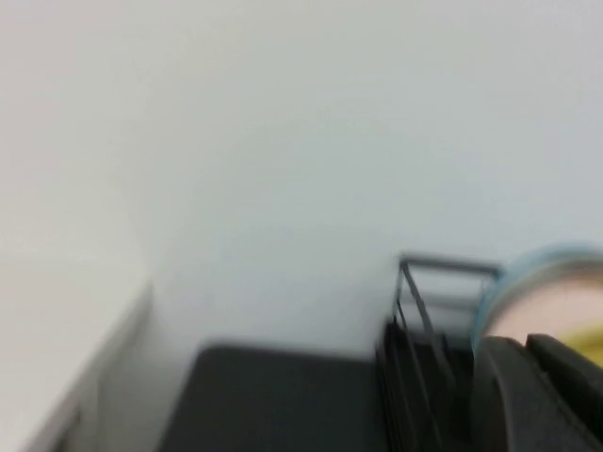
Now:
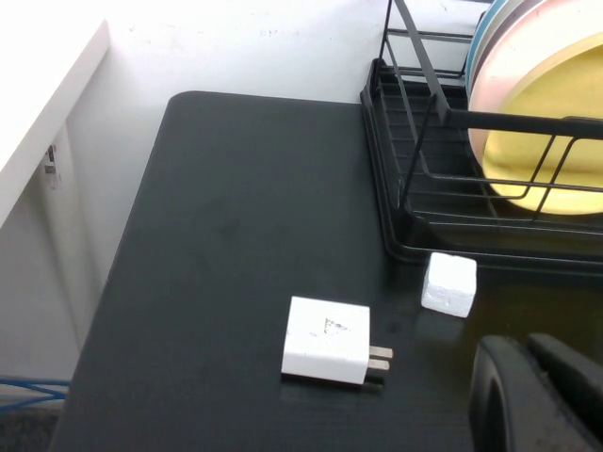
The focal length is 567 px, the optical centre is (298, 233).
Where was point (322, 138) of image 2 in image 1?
[339, 400]
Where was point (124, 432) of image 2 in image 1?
out of view
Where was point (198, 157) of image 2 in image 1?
[219, 418]
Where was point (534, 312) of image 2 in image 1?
out of view
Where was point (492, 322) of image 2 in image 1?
out of view
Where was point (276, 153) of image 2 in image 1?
[294, 415]
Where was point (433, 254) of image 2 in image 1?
out of view
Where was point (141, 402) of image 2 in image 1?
out of view
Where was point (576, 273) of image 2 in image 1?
out of view
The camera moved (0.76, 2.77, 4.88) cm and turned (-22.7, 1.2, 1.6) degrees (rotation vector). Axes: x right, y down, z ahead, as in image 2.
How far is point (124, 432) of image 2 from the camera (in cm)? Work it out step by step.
Match in image 1: out of view, so can't triangulate
Depth by eye: about 33.1 cm
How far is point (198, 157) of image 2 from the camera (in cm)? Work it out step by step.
Match in image 1: (219, 418)
Lens distortion: small
With the camera's turn undone = (219, 418) rotated by (22.7, -1.2, -1.6) degrees = (213, 189)
Disparity in y = 189 - 157 = 32 px
Pixels from centre = 189 - 233 = -44 px
Depth = (focal length * move down - pixels from centre * move ahead) / disparity = (567 * 2.77 - (-44) * 4.88) / 32 = (1570.59 - (-214.72)) / 32 = 1785.31 / 32 = 55.8 cm
